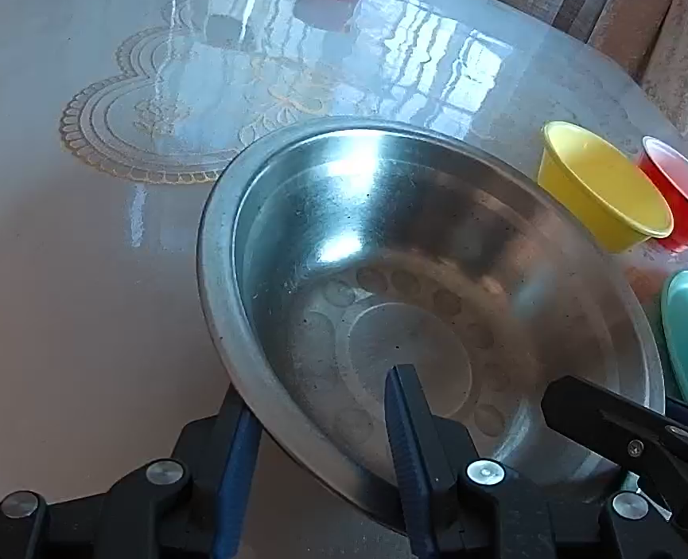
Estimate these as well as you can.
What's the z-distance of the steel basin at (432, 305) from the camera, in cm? 20.9 centimetres or so.
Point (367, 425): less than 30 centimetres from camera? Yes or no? Yes.
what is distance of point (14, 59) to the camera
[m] Maybe 0.244 metres.
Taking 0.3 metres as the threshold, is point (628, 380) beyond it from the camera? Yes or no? No.
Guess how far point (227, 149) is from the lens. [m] Its depth is about 0.247 metres.
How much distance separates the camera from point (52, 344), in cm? Its depth is about 14.8 centimetres.
